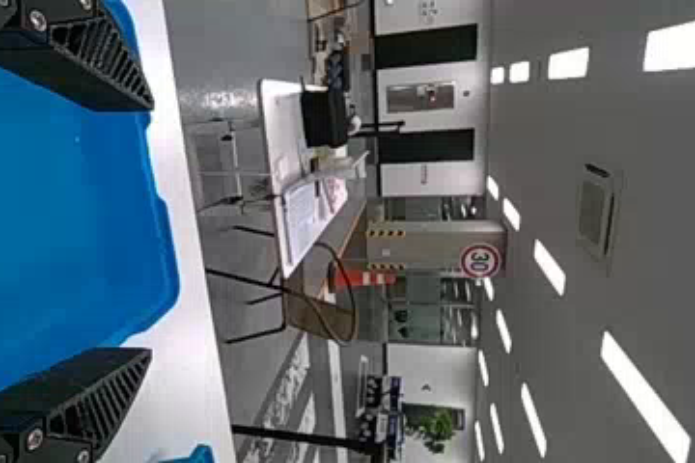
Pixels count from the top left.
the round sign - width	0.44 m
